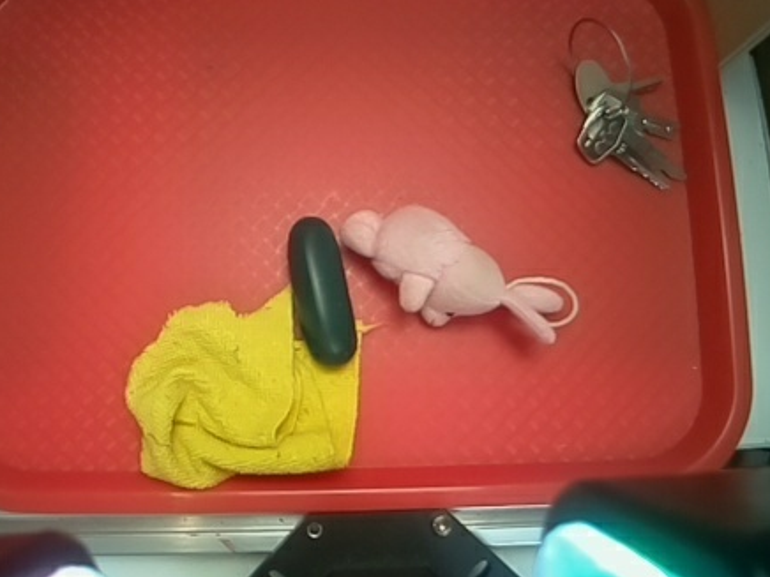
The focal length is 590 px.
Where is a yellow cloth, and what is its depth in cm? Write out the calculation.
Pixel: (230, 397)
Edge pixels: (127, 405), (358, 371)
Size in the image = √((358 − 127)² + (405 − 371)²) = 233 px
Actual size ≈ 11.0 cm
Distance from the camera = focal length × actual size ÷ size in the image = 590 × 11.0 ÷ 233 = 27.9 cm
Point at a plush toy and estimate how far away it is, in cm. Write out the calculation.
Pixel: (445, 277)
Edge pixels: (346, 220), (556, 336)
Size in the image = √((556 − 346)² + (336 − 220)²) = 240 px
Actual size ≈ 11.0 cm
Distance from the camera = focal length × actual size ÷ size in the image = 590 × 11.0 ÷ 240 = 27.0 cm
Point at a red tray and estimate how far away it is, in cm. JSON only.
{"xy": [152, 97], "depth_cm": 29.6}
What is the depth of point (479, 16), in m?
0.30
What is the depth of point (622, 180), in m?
0.29
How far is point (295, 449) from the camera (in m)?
0.27
